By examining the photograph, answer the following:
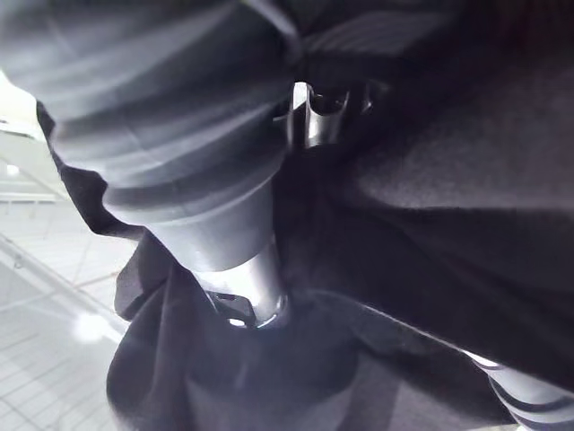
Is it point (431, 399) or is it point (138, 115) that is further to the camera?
point (431, 399)

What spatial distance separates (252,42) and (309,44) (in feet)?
0.090

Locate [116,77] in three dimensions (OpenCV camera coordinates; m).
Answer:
(-0.022, -0.020, 0.037)

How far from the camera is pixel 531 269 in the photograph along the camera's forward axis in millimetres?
55

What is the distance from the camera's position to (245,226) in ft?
0.199

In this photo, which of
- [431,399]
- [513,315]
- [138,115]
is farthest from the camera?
[431,399]

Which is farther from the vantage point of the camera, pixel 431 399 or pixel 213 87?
pixel 431 399

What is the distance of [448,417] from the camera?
0.099 m

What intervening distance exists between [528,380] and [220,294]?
8.6 centimetres

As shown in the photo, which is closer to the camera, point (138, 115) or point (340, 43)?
point (138, 115)

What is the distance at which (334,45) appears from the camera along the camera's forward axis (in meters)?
0.063

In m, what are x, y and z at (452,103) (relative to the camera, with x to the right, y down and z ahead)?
(0.038, -0.027, 0.059)

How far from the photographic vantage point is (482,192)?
56 mm

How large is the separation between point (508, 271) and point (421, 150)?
0.108 feet

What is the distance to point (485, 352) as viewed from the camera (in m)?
0.062

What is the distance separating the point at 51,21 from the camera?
32mm

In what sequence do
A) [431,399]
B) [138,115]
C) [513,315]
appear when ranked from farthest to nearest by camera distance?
[431,399] > [513,315] > [138,115]

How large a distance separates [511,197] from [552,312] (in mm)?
27

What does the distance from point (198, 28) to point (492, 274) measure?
74 mm

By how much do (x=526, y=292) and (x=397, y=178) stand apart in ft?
0.124

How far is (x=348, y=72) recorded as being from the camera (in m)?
0.069

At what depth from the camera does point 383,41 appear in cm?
6.1

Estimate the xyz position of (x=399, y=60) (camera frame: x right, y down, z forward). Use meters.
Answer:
(0.029, -0.040, 0.065)
